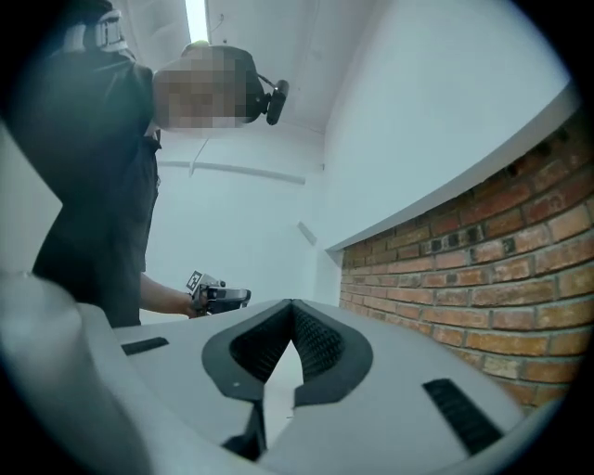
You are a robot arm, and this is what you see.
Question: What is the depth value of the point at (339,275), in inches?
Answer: roughly 40.7 inches

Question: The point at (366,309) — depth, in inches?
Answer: roughly 25.7 inches

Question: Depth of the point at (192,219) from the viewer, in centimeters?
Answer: roughly 111.2 centimeters

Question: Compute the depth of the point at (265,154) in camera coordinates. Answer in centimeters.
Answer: roughly 138.0 centimeters

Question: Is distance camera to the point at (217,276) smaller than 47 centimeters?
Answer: no

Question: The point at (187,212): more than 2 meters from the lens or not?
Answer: no

